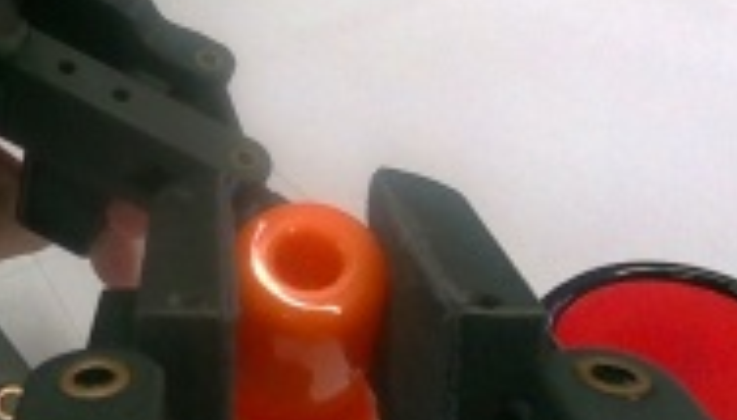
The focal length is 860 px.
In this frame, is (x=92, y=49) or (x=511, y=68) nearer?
(x=92, y=49)

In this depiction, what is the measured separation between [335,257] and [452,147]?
242mm

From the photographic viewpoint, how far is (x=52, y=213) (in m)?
0.154

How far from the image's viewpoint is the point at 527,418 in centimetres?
7.2

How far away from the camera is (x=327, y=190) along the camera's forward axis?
30.4 centimetres

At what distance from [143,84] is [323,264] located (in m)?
0.078

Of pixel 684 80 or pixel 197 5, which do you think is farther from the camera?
pixel 197 5

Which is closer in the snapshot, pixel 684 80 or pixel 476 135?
pixel 476 135

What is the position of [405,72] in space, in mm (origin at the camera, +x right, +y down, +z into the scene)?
(15, -59, 373)

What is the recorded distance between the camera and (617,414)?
6.6 centimetres

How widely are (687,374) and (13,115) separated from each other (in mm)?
164

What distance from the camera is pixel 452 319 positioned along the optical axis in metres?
0.071

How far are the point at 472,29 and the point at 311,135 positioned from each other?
0.111m

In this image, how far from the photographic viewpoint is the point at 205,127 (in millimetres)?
144

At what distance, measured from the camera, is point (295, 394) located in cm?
9.1

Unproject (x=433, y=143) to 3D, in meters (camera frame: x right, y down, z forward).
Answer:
(0.023, -0.025, 0.326)

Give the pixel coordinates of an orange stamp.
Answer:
(299,335)

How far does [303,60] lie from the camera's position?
1.265 feet
